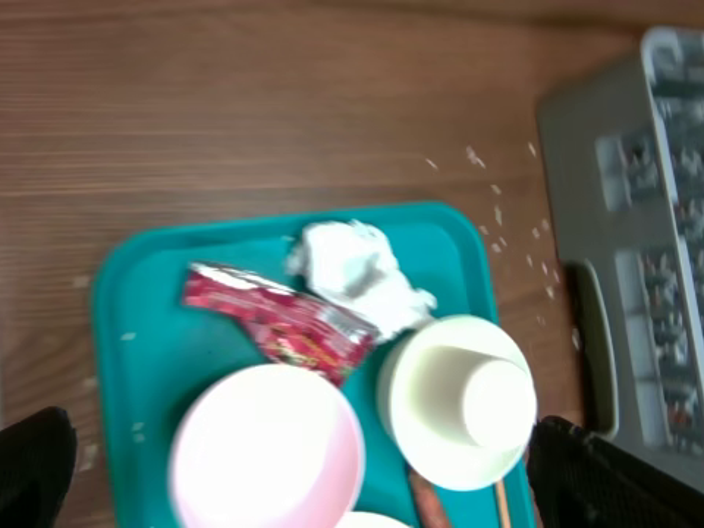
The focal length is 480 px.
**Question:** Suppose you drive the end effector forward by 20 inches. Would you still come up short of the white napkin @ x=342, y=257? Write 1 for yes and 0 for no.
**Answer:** 0

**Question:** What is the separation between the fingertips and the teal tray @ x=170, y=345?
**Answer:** Approximately 9.8 inches.

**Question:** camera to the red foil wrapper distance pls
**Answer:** I'd estimate 12.7 inches.

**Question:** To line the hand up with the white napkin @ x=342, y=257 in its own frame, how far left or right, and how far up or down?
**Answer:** Shift 1.1 inches right and 2.9 inches down.

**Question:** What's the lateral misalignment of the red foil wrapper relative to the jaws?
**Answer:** It comes to 0.1 inches right.

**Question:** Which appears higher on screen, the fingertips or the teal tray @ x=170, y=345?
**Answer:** The teal tray @ x=170, y=345 is higher in the 2D image.

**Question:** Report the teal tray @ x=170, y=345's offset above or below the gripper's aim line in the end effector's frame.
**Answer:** You'd move 4.8 inches down.

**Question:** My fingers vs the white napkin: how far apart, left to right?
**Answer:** 1.1 inches right, more or less.

